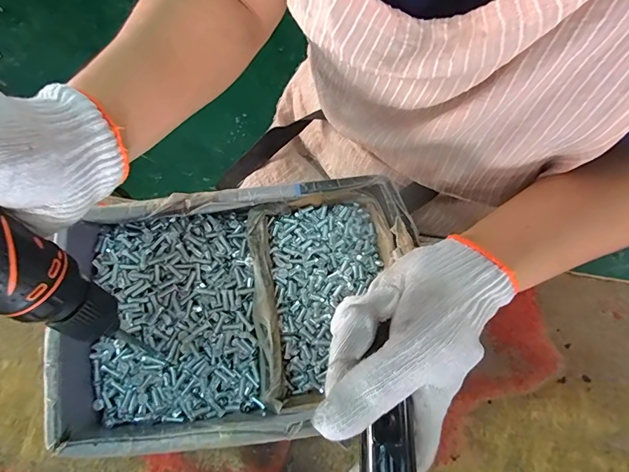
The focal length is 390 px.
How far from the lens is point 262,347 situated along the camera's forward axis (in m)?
0.295

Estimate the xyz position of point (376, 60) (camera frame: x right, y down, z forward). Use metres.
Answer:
(0.032, -0.091, 0.206)

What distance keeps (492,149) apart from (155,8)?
24.0cm

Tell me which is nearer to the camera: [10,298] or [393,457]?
[10,298]

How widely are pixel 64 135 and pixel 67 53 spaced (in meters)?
1.458

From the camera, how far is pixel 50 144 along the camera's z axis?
6.91 inches

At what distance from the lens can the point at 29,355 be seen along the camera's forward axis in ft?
1.075

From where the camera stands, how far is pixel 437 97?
0.224 m

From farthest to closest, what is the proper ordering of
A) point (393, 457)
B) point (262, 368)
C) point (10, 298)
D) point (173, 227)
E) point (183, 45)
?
point (173, 227)
point (262, 368)
point (183, 45)
point (393, 457)
point (10, 298)

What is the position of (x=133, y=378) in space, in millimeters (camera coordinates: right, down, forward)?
(-136, 107, 297)

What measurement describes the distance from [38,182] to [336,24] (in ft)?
0.511

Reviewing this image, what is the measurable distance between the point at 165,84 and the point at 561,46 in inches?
8.84

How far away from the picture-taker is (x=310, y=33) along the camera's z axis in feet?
0.721

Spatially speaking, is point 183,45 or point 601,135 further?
point 183,45

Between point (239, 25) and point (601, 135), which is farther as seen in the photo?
point (239, 25)

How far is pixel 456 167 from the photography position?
283mm

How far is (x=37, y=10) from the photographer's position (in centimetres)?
134.8

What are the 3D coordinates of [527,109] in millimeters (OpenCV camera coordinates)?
(118, -70, 219)

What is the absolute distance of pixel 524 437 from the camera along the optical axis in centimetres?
30.5

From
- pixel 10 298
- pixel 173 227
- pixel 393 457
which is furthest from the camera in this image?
pixel 173 227

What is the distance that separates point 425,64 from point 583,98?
0.276ft

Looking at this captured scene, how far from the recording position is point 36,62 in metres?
1.315

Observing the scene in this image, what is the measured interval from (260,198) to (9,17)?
161.4cm
